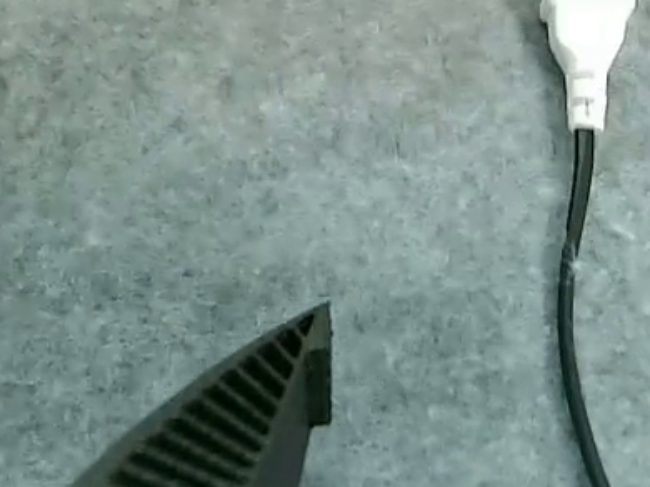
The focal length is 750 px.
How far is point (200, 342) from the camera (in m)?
0.19
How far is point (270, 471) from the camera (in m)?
0.10
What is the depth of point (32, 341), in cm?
19.2
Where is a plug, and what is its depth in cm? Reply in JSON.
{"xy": [587, 15], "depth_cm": 19.7}
